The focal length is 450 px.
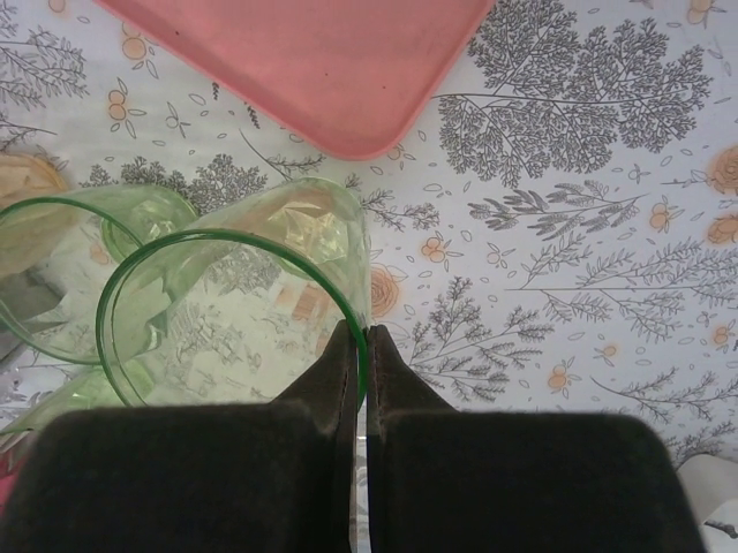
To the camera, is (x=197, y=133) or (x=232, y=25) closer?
(x=232, y=25)

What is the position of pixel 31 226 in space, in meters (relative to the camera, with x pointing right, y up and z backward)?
(-0.170, 0.024, -0.225)

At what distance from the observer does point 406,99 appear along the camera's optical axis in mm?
257

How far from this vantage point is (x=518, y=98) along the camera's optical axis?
26.1 cm

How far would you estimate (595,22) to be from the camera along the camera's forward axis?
246 millimetres

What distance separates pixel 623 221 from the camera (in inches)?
11.37

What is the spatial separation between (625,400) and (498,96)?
0.805 ft

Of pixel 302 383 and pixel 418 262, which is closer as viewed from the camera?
pixel 302 383

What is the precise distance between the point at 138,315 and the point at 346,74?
17.3 centimetres

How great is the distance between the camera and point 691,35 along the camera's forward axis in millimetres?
249

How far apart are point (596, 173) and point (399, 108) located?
0.128 meters

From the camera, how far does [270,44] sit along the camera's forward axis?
0.246m

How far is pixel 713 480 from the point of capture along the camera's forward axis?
1.114 ft

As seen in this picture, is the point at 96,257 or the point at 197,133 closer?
the point at 197,133

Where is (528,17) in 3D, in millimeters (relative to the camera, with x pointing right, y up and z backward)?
(86, 140, -245)

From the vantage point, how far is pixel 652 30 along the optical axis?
24.8cm

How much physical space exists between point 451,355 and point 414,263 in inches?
3.01
